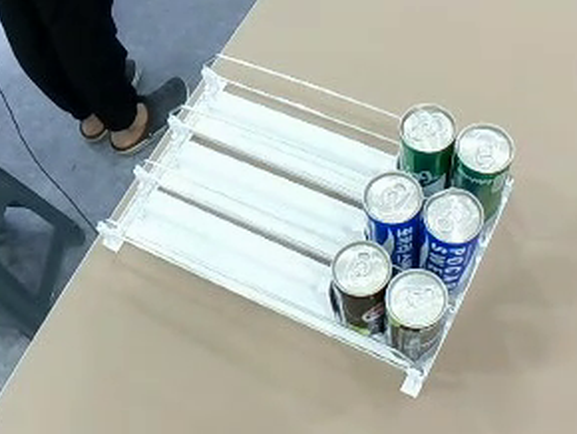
Does the black can located at <361, 269> stretch wider than 2 centimetres?

yes

Estimate how far from the lens the black can located at <361, 269> is. Measure in centimeters. Answer in a sentence.

The depth of the black can located at <361, 269> is 60.1 centimetres.

Please work out how wide the blue-and-white can located at <390, 196> is. Measure in centimeters. Answer in a sentence.

Measured across, the blue-and-white can located at <390, 196> comes to 4.4 centimetres.

